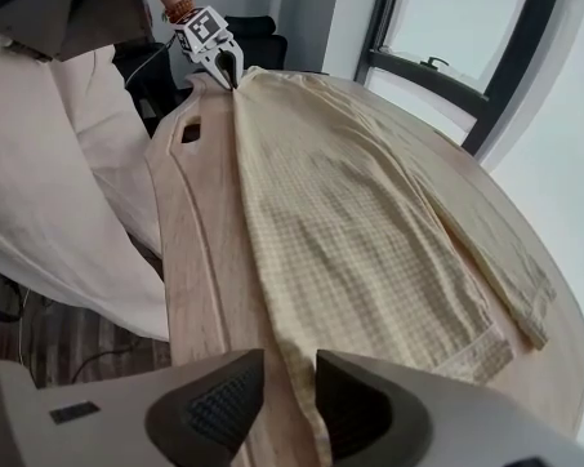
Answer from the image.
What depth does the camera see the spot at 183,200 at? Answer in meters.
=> 0.173
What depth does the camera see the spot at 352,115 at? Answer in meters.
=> 0.316
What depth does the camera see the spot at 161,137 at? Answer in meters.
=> 0.259
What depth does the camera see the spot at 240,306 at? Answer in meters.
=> 0.116
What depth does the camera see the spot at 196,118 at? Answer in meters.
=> 0.311
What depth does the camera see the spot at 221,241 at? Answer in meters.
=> 0.147
